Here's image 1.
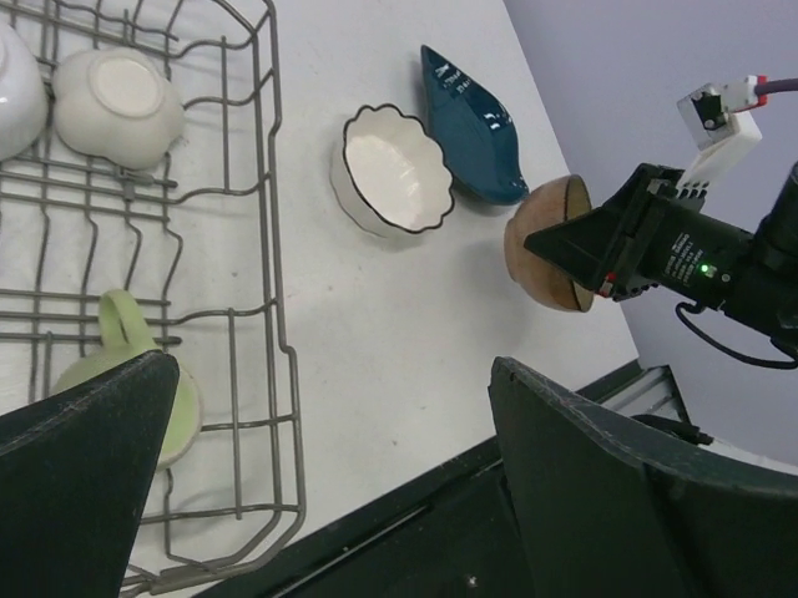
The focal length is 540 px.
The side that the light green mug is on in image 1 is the left.
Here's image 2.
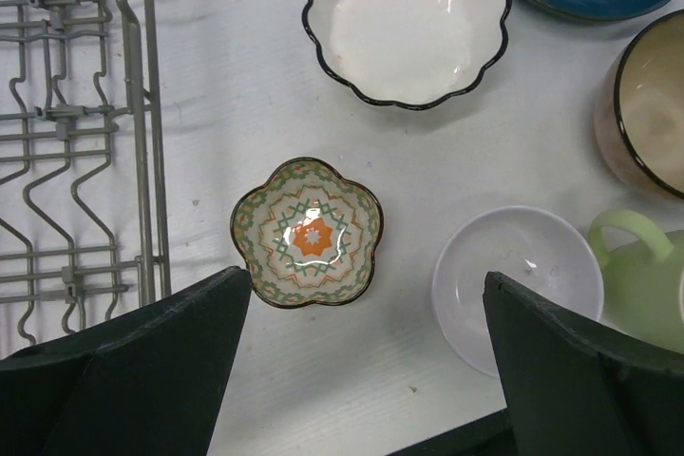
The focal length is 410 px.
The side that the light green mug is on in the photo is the right.
